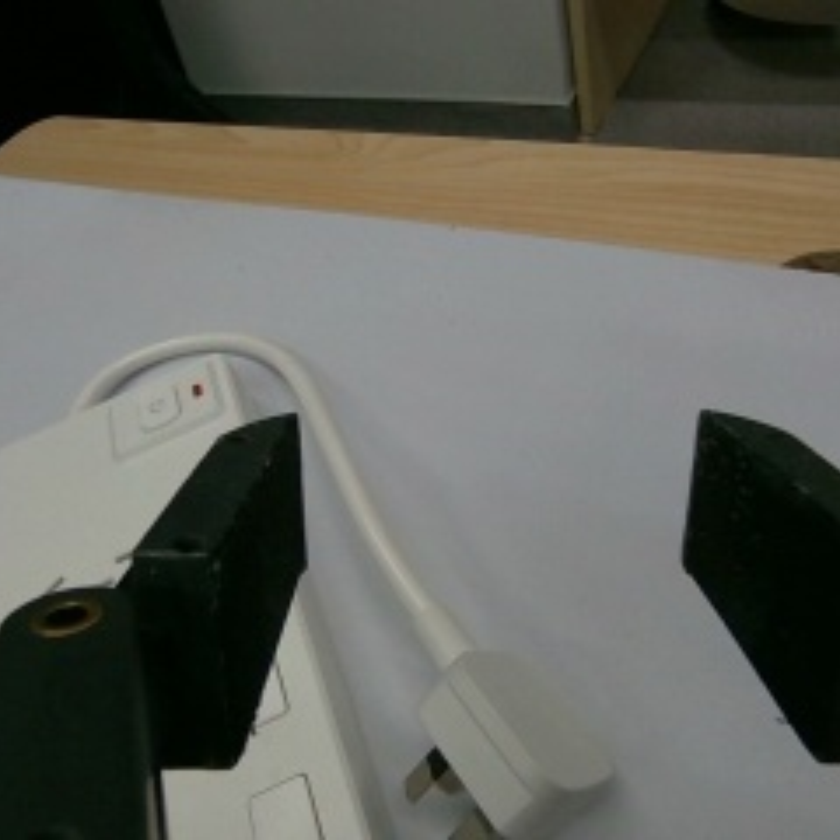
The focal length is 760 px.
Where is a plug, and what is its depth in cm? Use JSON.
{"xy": [519, 754], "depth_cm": 14.6}
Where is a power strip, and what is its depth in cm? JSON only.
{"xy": [92, 477], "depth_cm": 23.8}
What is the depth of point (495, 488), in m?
0.232
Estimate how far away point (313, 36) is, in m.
1.512
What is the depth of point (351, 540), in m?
0.232
